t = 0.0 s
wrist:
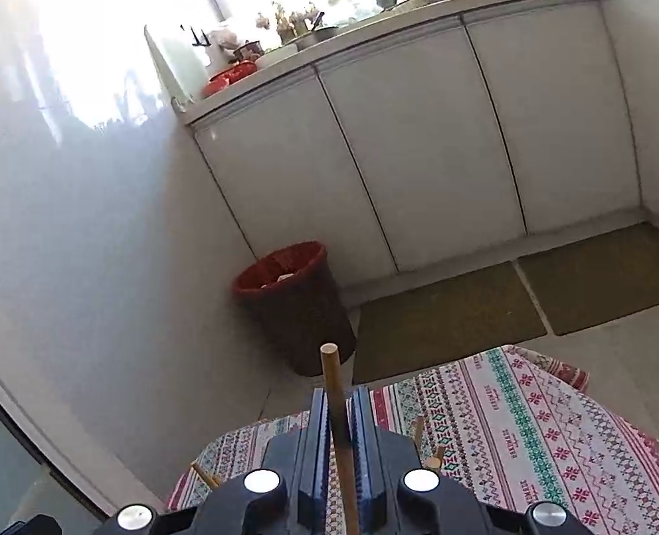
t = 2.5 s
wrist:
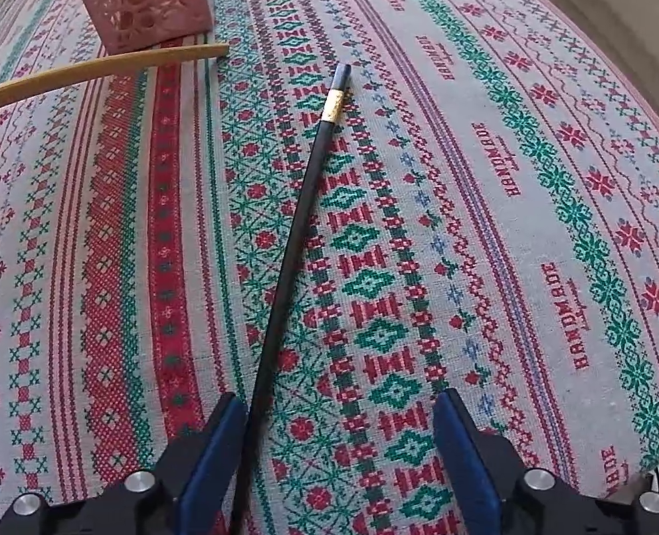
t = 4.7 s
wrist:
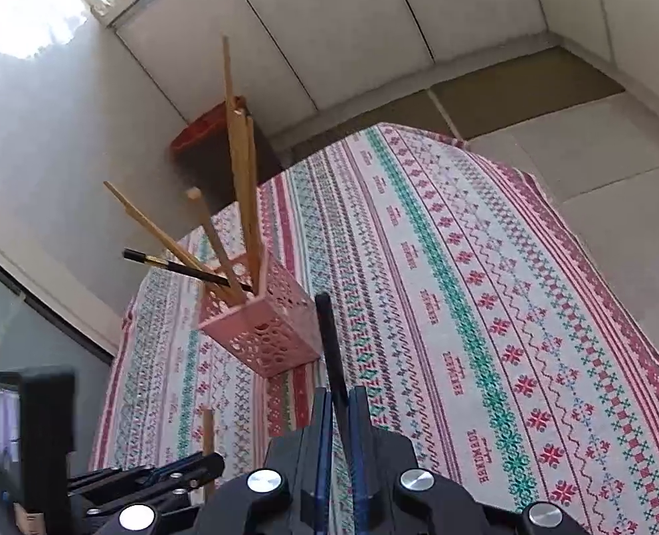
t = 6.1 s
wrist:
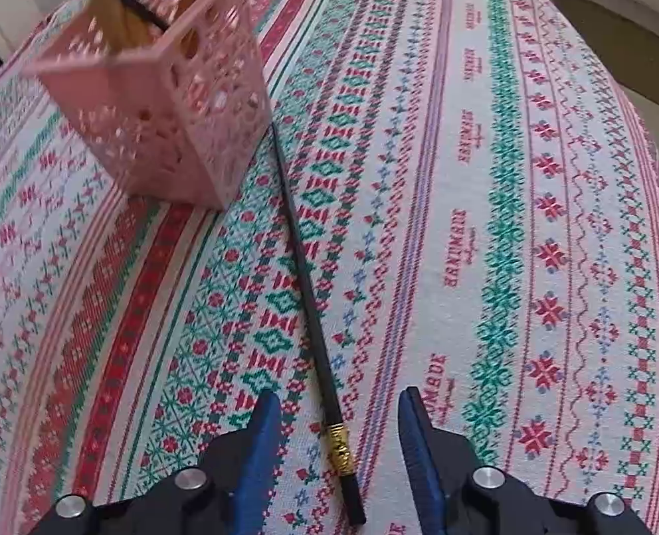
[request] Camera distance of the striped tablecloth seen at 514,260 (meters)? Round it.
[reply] Approx. 0.18 metres
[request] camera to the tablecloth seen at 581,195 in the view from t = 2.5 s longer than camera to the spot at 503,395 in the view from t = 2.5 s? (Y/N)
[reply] Y
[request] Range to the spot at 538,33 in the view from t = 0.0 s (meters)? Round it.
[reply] Approx. 0.84 metres
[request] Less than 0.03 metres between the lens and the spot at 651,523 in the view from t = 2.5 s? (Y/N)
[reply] N
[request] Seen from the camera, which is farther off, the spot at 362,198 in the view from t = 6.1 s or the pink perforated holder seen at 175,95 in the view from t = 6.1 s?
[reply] The spot at 362,198 in the view from t = 6.1 s
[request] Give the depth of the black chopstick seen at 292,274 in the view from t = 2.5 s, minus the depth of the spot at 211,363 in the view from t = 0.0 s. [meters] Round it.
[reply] -0.78 metres
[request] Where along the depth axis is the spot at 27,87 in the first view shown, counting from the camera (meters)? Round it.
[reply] Approx. 0.57 metres
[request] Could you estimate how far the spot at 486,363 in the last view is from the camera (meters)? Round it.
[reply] Approx. 0.16 metres
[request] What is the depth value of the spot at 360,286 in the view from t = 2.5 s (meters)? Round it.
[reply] Approx. 0.14 metres
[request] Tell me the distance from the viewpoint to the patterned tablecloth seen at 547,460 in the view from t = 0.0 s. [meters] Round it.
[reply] Approx. 0.34 metres
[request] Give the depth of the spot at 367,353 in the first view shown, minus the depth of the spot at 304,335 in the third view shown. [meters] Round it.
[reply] 0.72 metres
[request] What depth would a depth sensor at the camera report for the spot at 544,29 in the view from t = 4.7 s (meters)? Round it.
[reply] Approx. 1.02 metres
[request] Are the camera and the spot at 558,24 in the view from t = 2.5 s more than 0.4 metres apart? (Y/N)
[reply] N
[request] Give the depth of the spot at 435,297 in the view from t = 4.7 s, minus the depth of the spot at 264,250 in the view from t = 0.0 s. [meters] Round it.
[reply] -0.90 metres
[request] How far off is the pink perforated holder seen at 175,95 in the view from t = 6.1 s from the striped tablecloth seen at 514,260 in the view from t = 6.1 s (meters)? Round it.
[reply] Approx. 0.16 metres
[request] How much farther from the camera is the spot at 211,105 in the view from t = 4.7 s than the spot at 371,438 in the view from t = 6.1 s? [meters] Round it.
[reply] 1.09 metres
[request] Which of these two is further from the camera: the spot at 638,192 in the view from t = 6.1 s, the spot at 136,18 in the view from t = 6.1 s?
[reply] The spot at 638,192 in the view from t = 6.1 s
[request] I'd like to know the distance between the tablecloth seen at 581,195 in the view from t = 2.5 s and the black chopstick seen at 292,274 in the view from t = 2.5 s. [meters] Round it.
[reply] Approx. 0.13 metres
